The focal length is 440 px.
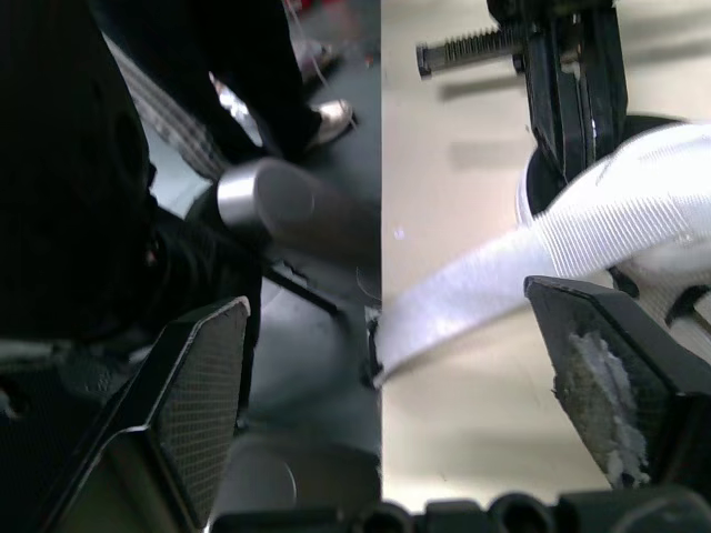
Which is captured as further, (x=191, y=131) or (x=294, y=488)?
(x=191, y=131)

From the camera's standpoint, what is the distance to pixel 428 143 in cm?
22.1

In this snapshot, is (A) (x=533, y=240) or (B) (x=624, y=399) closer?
(B) (x=624, y=399)

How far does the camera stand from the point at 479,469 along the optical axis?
156mm

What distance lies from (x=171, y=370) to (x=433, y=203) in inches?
6.34

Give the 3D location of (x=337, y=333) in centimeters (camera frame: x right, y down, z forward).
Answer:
(-4.0, 13.6, 91.6)

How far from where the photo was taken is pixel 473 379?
16.9cm

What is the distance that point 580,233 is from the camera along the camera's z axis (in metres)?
0.131

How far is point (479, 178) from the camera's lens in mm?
205

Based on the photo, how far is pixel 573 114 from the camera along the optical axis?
162mm

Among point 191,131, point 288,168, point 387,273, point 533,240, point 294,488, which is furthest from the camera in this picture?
point 191,131

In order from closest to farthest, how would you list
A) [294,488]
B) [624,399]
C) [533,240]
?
[624,399]
[533,240]
[294,488]

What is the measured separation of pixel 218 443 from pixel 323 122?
1130mm

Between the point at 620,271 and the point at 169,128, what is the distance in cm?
86.2

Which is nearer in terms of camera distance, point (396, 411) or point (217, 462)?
point (217, 462)

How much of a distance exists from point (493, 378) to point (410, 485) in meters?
0.052

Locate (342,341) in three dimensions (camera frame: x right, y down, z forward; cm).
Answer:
(-2.8, 15.1, 90.6)

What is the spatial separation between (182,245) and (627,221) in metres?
0.248

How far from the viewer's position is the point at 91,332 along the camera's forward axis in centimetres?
20.8

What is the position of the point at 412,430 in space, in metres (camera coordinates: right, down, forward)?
(0.022, 0.063, 0.168)

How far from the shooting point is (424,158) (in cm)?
21.8

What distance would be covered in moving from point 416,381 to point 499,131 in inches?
5.06

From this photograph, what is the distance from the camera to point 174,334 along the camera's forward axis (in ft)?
0.250
